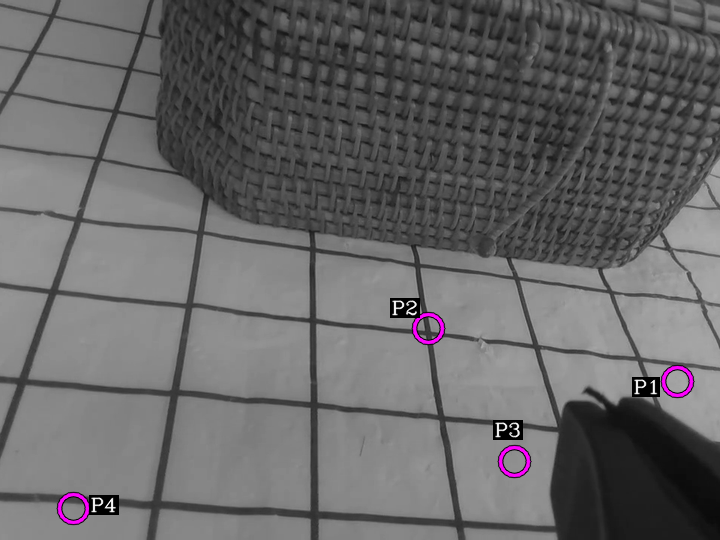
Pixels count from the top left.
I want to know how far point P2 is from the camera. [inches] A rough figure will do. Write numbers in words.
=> twelve inches
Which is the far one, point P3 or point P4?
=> point P3
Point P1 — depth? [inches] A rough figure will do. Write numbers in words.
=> twelve inches
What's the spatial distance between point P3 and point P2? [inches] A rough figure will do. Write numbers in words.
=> three inches
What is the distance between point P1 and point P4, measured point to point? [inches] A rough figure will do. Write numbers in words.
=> ten inches
